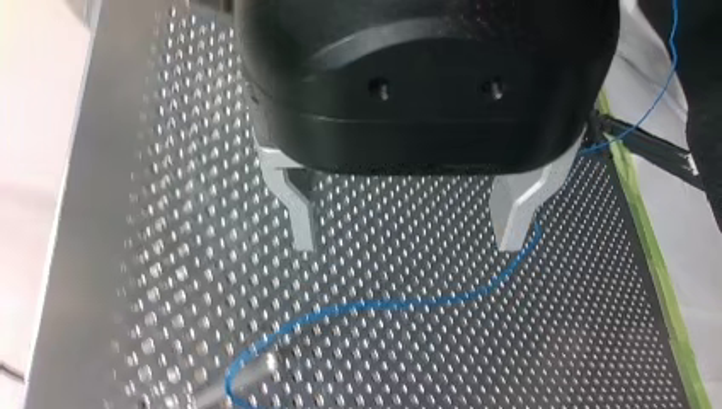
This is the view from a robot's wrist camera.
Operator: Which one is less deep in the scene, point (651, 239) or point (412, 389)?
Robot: point (412, 389)
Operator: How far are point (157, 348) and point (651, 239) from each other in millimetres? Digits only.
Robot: 769
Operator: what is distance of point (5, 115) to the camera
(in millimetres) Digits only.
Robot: 416
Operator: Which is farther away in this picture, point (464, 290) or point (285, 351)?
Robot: point (464, 290)
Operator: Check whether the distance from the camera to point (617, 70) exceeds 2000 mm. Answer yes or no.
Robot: No.
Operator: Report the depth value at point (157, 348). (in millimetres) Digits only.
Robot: 395
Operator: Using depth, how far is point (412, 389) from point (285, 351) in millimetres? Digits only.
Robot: 135
